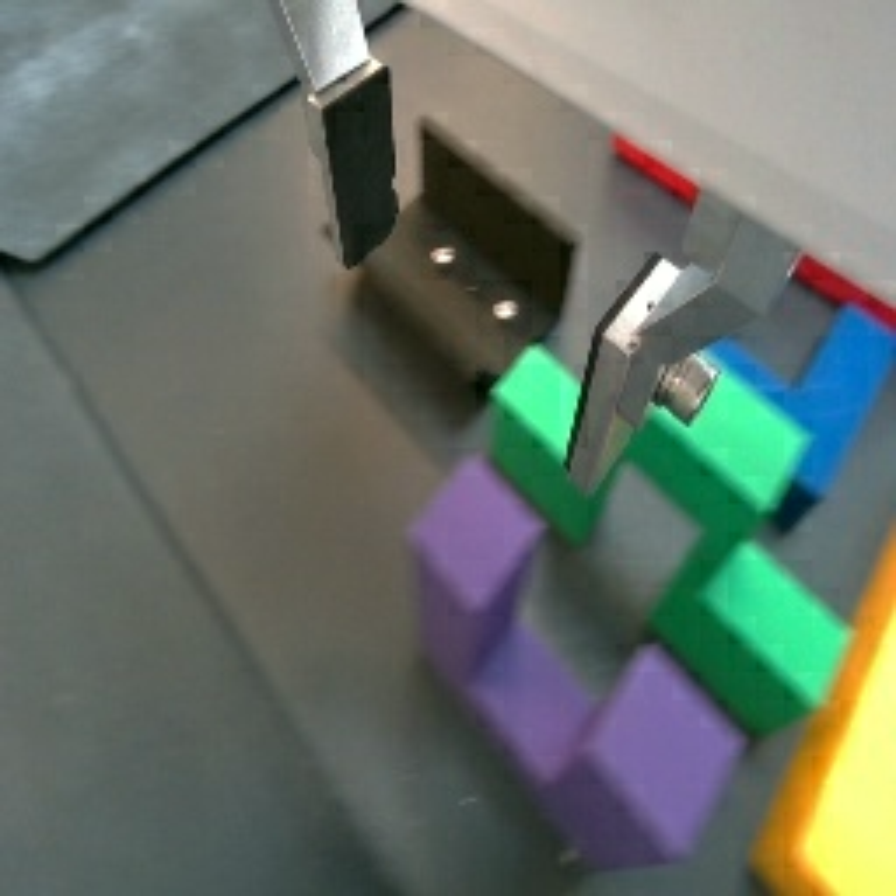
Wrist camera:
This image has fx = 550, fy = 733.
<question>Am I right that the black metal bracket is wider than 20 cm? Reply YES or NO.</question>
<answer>NO</answer>
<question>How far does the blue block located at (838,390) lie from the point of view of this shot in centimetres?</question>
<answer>28</answer>
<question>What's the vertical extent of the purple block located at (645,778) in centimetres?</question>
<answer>10</answer>
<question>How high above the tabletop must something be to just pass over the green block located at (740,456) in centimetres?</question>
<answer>10</answer>
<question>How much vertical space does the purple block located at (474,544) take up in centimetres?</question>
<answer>10</answer>
